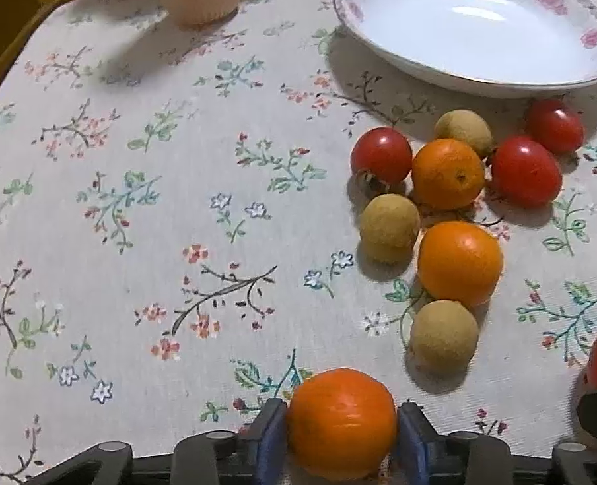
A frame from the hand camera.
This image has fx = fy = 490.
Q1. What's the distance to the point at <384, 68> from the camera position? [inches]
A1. 10.9 in

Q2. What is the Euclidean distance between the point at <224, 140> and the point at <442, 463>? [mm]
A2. 199 mm

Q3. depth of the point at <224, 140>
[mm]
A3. 252 mm

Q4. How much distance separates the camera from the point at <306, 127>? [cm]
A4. 25.4 cm

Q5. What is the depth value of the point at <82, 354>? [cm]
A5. 18.5 cm

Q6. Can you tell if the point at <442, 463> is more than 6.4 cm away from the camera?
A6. yes

